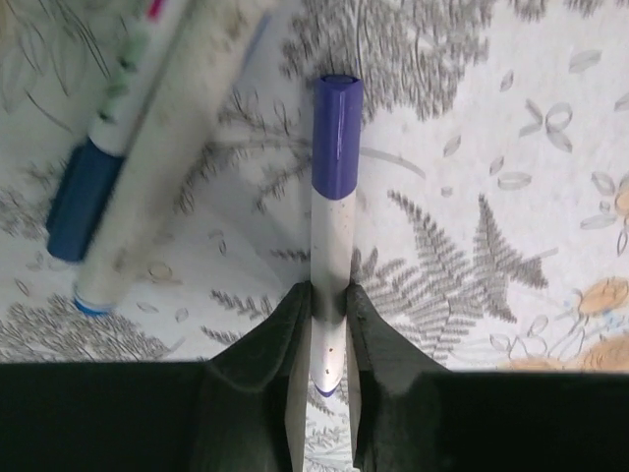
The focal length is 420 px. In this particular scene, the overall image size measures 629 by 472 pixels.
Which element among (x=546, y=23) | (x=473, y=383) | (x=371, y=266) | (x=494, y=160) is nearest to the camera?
(x=473, y=383)

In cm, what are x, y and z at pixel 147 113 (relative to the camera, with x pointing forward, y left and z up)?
(11.0, 4.2, 3.1)

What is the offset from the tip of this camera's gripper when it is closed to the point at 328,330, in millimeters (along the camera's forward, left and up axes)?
(1, 0, -13)

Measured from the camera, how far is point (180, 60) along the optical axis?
0.104 meters

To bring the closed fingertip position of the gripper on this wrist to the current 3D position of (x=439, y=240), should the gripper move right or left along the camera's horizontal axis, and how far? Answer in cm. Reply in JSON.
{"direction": "right", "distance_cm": 3.6}

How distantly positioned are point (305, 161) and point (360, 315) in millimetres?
46

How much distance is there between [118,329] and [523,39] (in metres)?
0.163

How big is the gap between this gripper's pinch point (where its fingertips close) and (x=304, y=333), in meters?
0.041

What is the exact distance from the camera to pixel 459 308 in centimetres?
15.5

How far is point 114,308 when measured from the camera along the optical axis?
15.6 cm

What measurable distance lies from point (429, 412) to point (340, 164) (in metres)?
0.085

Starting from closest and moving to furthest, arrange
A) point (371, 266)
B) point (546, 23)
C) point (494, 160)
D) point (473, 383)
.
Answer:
point (473, 383) < point (546, 23) < point (494, 160) < point (371, 266)

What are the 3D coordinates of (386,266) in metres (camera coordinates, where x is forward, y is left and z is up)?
(0.143, -0.025, -0.011)

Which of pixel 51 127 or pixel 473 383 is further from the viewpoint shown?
pixel 51 127

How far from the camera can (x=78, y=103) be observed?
0.113 metres

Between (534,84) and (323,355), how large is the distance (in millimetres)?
113

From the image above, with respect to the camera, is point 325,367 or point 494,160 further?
point 325,367

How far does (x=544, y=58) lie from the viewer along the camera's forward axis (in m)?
0.104

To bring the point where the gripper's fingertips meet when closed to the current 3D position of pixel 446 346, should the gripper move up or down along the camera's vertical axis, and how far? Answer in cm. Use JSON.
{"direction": "down", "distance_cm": 2.4}

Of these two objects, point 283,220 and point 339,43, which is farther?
point 283,220

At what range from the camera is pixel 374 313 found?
0.364ft

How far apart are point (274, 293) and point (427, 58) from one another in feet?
0.296

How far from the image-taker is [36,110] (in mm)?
114

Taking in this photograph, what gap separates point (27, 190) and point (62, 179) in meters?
0.014

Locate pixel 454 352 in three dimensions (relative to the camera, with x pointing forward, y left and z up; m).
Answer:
(0.170, -0.058, -0.048)

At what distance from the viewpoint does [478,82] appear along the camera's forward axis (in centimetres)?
10.7

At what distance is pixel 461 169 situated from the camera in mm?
122
